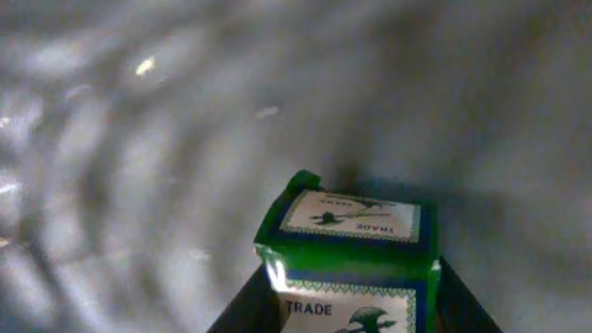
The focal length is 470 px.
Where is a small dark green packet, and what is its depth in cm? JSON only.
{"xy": [346, 247], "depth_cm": 7.3}
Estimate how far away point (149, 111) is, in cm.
11.3
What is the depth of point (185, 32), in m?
0.105
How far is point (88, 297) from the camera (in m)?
0.130
